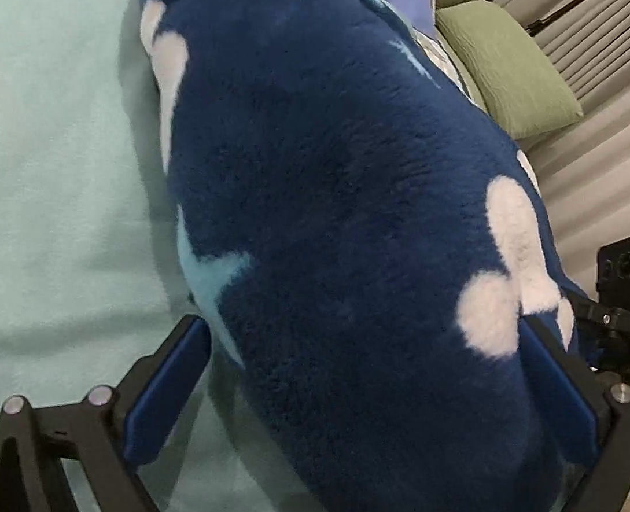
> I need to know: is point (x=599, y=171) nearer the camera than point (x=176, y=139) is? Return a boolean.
false
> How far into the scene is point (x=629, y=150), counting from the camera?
29.5 inches
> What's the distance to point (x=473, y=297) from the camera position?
3.2 inches
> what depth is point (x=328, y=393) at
3.3 inches
